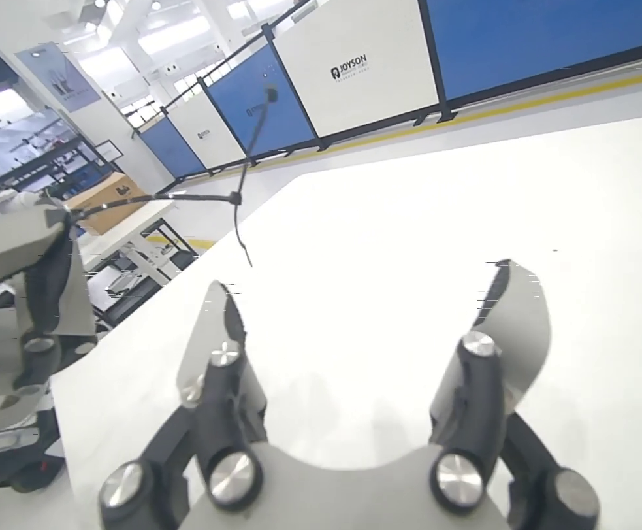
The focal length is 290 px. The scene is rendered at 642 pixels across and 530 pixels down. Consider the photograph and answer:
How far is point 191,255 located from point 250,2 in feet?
13.702

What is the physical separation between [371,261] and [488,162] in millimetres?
215

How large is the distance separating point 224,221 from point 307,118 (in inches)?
53.27

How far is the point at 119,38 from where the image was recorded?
15.065 ft

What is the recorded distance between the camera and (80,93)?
419.5cm

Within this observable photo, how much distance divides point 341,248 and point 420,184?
0.150 metres

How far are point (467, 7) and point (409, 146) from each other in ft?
2.834

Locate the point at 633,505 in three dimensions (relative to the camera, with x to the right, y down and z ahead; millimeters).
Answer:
(139, 107, 103)

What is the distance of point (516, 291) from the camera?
0.259 ft

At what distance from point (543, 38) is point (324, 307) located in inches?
91.53

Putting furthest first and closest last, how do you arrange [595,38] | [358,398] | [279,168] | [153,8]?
1. [153,8]
2. [279,168]
3. [595,38]
4. [358,398]

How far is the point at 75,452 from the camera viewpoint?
0.350 meters

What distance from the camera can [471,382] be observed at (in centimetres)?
6.8

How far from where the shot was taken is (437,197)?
14.11 inches

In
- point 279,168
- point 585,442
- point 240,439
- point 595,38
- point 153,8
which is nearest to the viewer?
point 240,439

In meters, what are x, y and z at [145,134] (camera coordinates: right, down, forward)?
(-2.388, -1.838, 4.697)

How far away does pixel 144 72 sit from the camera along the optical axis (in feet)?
15.664

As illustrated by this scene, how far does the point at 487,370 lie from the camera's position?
2.70 inches

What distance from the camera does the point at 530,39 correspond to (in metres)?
1.618

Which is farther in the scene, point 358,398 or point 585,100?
point 585,100

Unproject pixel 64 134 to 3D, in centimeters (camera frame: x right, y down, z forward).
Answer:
(-293.7, -153.0, 408.9)

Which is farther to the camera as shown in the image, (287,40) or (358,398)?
(287,40)

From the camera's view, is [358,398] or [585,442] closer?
[585,442]
